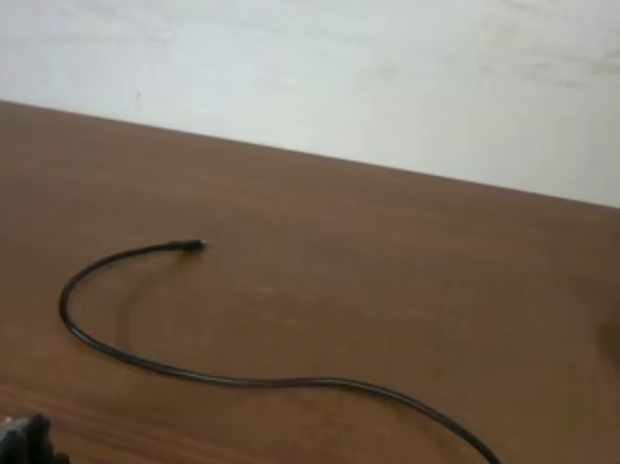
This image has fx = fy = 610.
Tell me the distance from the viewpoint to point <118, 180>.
Roughly 556 millimetres.
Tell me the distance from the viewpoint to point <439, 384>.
Roughly 353 millimetres.
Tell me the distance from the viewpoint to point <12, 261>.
Roughly 435 millimetres.
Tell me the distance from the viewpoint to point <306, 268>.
Roughly 453 millimetres.
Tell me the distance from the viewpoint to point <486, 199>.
Roughly 579 millimetres.
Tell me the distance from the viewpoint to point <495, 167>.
Roughly 601 millimetres.
